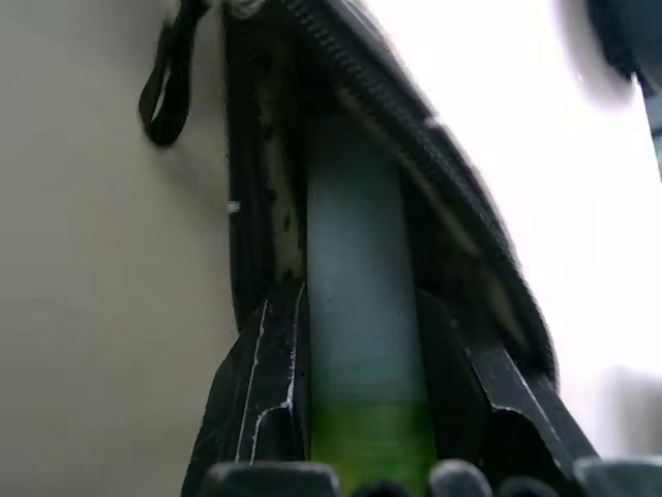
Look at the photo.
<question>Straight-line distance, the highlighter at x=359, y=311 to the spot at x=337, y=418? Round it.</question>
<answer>Roughly 0.02 m.</answer>
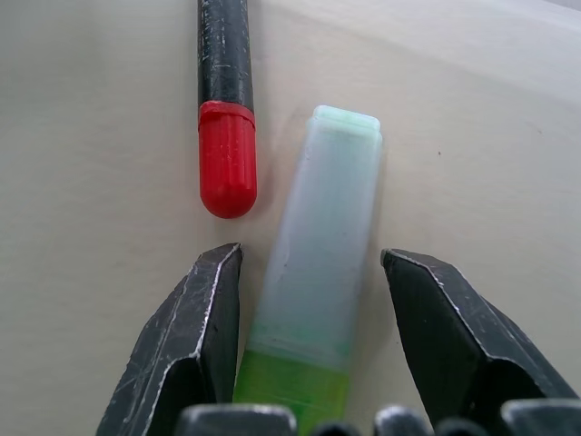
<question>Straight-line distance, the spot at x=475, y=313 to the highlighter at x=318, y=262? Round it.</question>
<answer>Roughly 0.04 m.</answer>
